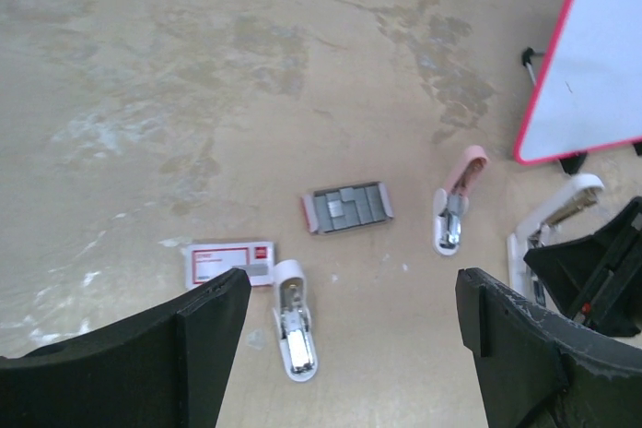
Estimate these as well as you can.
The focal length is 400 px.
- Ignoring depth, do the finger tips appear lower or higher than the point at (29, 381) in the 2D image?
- Higher.
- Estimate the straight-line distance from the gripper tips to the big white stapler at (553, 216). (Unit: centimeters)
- 29.2 centimeters.
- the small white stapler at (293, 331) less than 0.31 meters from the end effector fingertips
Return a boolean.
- True
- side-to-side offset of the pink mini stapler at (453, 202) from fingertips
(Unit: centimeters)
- 8.4 centimeters right.
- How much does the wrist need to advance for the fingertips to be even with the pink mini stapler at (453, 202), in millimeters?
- 194 millimeters.
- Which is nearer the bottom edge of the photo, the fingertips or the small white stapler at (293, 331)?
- The small white stapler at (293, 331).
